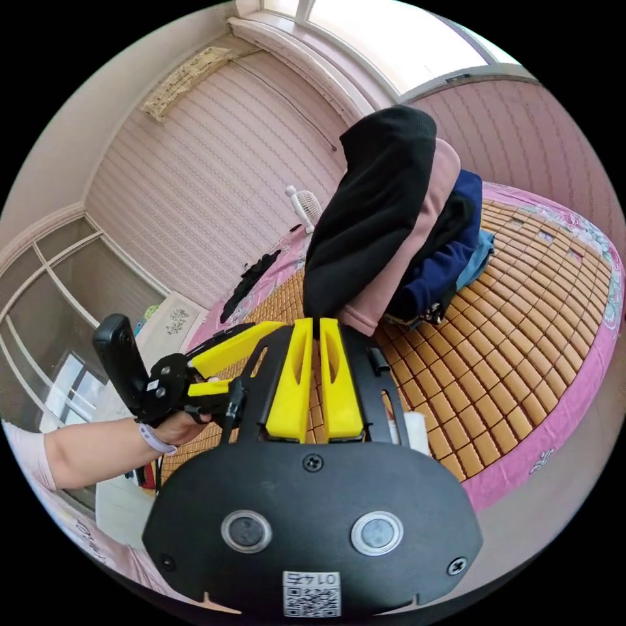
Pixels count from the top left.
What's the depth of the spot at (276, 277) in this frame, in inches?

around 43.7 inches

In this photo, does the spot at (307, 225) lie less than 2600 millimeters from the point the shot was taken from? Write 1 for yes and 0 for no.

1

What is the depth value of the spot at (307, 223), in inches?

around 45.3 inches

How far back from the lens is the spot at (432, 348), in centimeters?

around 27.5 centimeters

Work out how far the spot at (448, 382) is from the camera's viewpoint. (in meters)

around 0.225 meters

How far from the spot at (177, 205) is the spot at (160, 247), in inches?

around 23.5 inches

